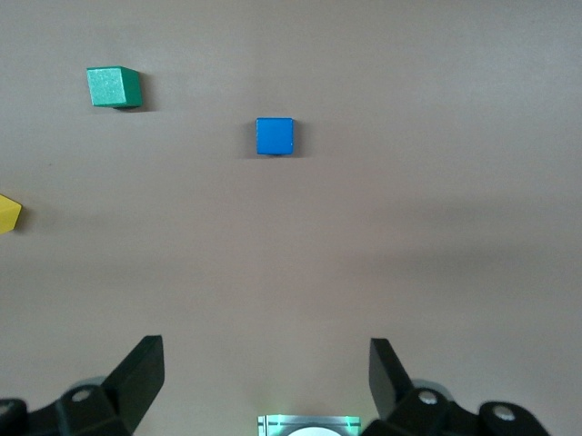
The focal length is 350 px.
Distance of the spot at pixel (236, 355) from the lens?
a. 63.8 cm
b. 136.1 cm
a.
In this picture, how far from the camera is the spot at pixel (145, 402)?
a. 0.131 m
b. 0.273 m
a.
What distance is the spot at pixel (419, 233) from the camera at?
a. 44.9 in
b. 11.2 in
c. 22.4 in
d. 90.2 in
c.
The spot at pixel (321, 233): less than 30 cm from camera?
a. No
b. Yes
a.
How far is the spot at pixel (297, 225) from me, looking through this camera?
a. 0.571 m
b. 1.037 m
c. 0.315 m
a.
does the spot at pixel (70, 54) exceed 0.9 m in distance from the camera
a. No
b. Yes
a.
